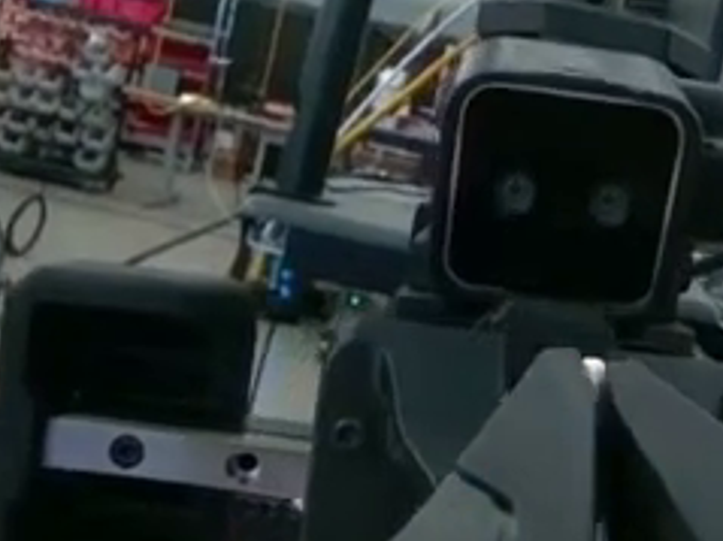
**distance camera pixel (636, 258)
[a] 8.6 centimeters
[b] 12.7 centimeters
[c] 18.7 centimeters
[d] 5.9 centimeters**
[c]

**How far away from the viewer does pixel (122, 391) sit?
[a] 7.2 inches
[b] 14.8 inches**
[a]

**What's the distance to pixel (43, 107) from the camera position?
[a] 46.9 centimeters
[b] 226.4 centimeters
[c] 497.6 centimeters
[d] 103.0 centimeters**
[c]

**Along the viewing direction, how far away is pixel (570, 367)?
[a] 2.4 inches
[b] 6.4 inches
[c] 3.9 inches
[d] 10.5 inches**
[c]

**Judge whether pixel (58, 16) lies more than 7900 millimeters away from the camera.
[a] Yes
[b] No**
[b]

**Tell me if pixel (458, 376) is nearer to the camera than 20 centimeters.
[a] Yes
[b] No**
[a]

